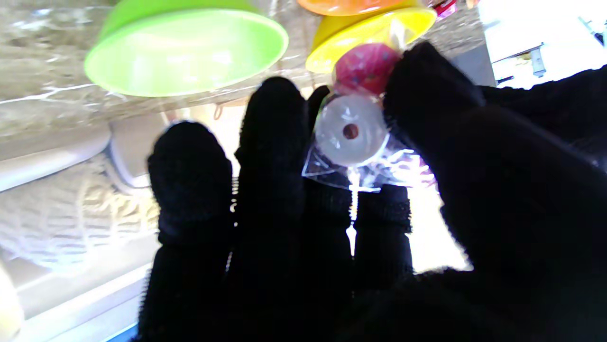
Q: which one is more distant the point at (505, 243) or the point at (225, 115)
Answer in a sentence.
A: The point at (225, 115) is the farther one.
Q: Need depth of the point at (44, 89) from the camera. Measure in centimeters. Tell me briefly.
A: Maybe 27 centimetres.
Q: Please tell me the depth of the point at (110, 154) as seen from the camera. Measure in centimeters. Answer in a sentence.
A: The point at (110, 154) sits about 45 centimetres away.
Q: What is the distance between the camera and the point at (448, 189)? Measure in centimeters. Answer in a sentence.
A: That's 6 centimetres.
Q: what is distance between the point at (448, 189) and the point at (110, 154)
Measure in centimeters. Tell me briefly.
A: Around 54 centimetres, point to point.
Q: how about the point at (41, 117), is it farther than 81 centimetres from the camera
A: no
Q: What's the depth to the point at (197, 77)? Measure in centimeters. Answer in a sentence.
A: I'd say 25 centimetres.
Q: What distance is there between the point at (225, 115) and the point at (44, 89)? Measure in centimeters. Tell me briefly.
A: 31 centimetres or so.
